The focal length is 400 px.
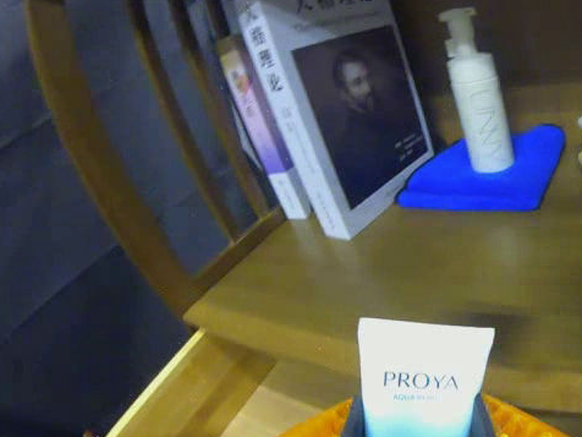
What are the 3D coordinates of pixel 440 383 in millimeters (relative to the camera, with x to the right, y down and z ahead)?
(46, 63, 115)

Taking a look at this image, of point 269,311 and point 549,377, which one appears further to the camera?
point 269,311

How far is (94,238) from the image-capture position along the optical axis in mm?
847

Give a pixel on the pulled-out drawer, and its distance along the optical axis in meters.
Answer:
[177,400], 0.321 meters

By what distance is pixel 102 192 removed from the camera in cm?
31.1

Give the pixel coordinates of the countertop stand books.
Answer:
[330, 99]

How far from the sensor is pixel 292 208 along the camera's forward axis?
0.453 metres

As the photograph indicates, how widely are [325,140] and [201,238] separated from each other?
0.175 m

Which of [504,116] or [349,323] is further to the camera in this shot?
[504,116]

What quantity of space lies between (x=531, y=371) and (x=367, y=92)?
11.97 inches

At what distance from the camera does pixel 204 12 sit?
37.4cm

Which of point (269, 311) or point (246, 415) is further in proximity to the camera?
point (246, 415)

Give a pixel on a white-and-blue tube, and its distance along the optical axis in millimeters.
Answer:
(413,431), 115 millimeters

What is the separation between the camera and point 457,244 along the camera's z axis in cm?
29.4

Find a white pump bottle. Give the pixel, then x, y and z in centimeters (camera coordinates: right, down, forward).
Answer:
[479,99], at (16.3, -12.6, 31.8)

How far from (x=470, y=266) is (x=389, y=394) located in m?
0.177

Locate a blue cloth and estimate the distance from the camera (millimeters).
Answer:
[489, 186], 316 millimeters

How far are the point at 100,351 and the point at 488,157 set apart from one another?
71.0cm

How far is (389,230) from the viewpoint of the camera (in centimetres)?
35.5

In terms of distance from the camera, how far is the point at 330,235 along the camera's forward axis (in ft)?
1.273

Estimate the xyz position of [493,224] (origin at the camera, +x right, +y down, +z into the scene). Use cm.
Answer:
(16.3, 0.5, 29.6)

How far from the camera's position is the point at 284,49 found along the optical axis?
0.298 m
